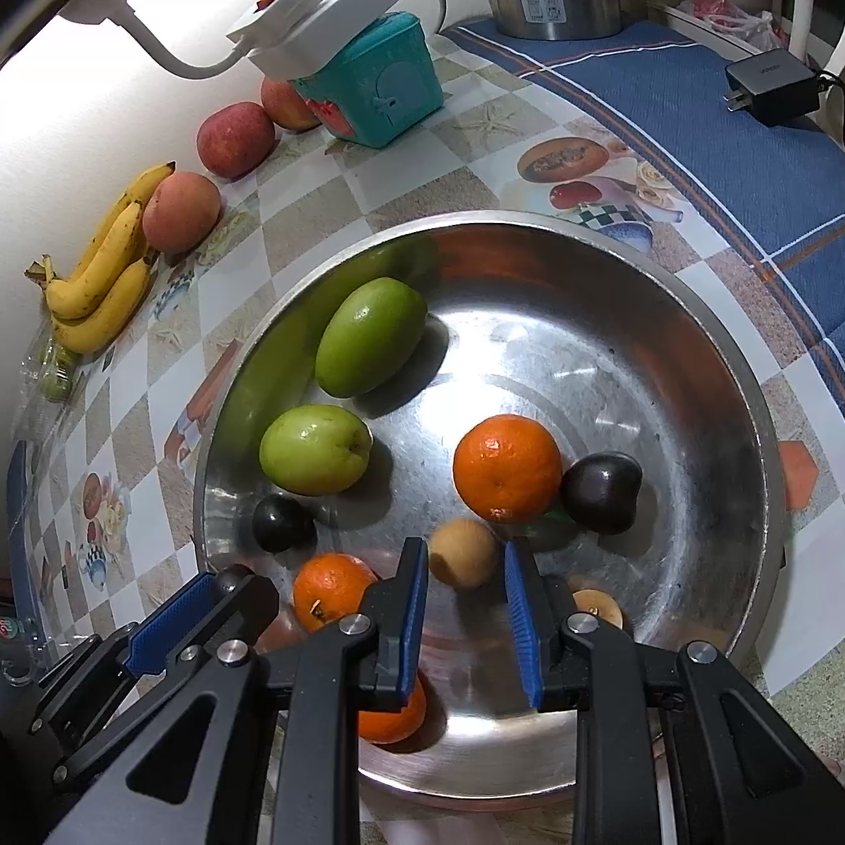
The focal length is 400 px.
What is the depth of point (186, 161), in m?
0.283
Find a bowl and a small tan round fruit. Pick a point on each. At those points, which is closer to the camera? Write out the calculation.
Bowl: at (552, 321), depth ≈ 15.8 cm
Small tan round fruit: at (461, 546), depth ≈ 12.8 cm
Depths: 12.8 < 15.8
Closer: small tan round fruit
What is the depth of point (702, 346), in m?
0.115
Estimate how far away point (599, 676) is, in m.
0.063
